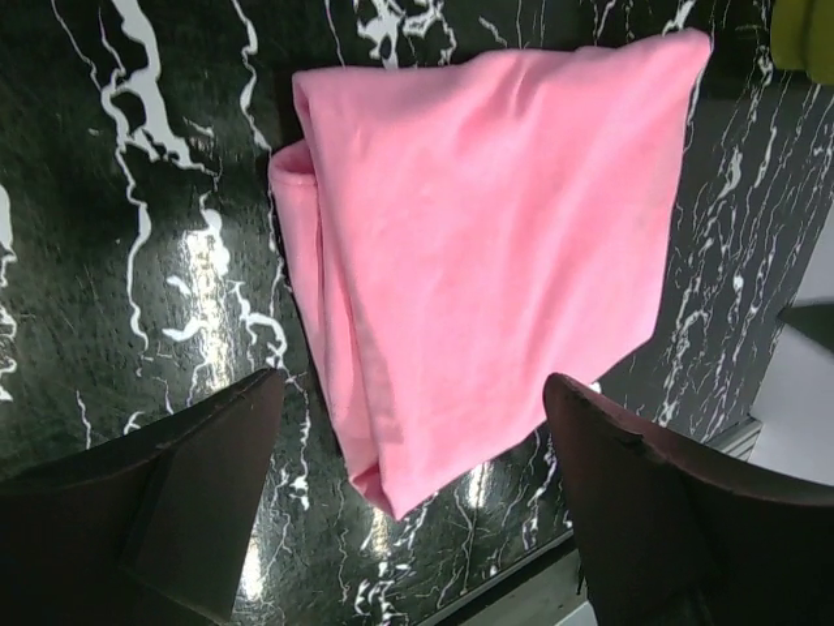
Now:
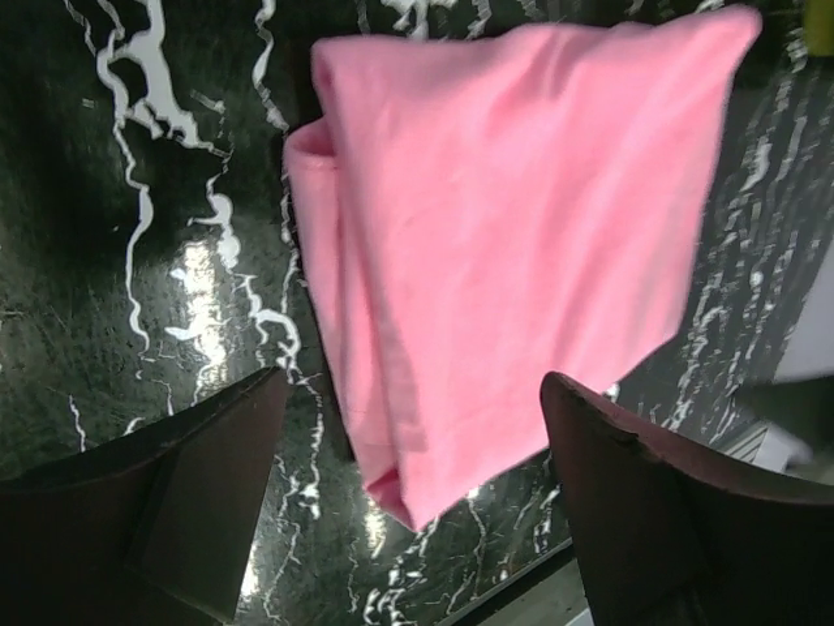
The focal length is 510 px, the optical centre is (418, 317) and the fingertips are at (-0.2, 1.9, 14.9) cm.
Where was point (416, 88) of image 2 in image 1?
[386, 112]
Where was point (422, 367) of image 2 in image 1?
[396, 364]
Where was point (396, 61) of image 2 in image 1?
[368, 90]
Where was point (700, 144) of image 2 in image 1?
[664, 157]
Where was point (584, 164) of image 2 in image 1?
[550, 178]
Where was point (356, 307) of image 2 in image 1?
[336, 311]
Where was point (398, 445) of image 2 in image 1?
[377, 438]
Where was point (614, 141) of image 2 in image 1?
[579, 155]
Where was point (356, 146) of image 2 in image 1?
[331, 166]
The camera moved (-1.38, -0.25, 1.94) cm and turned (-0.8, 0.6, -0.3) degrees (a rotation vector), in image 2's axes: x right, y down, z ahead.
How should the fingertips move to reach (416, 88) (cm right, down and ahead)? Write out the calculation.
Match in image 1: (386, 112)
Lens distortion: small
Corrected for the turn = (386, 112) rotated by (0.8, -0.6, 0.3) degrees = (382, 103)
Shift in x = 382 - 416 = -34 px
Pixels from centre = 382 - 418 = -36 px
Depth = (focal length · move right - pixels from centre · move ahead) / shift = (510 · (-1.38) - (-36) · 1.94) / (-34) = (-703.8 - (-69.84)) / (-34) = -633.96 / (-34) = 18.6 cm
Right of the camera = (x - centre x) · depth / focal length = (416 - 418) · 18.6 / 510 = -0.1 cm
Down from the camera = (y - centre y) · depth / focal length = (88 - 317) · 18.6 / 510 = -8.4 cm
Offset = (right, down, depth) - fingertips = (-0.1, -8.4, 18.6) - (-0.2, 1.9, 14.9) = (0.1, -10.3, 3.7) cm
Would closing now pinch that exact spot? no
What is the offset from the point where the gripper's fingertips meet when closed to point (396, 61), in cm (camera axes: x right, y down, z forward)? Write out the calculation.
Match in image 1: (368, 90)
Lens distortion: small
Corrected for the turn = (368, 90) rotated by (0.8, -0.6, 0.3) degrees = (363, 81)
Shift in x = 363 - 396 = -33 px
Pixels from centre = 363 - 418 = -55 px
Depth = (focal length · move right - pixels from centre · move ahead) / shift = (510 · (-1.38) - (-55) · 1.94) / (-33) = (-703.8 - (-106.7)) / (-33) = -597.1 / (-33) = 18.1 cm
Right of the camera = (x - centre x) · depth / focal length = (396 - 418) · 18.1 / 510 = -0.8 cm
Down from the camera = (y - centre y) · depth / focal length = (61 - 317) · 18.1 / 510 = -9.1 cm
Offset = (right, down, depth) - fingertips = (-0.8, -9.1, 18.1) - (-0.2, 1.9, 14.9) = (-0.6, -11.0, 3.2) cm
Would closing now pinch that exact spot? no
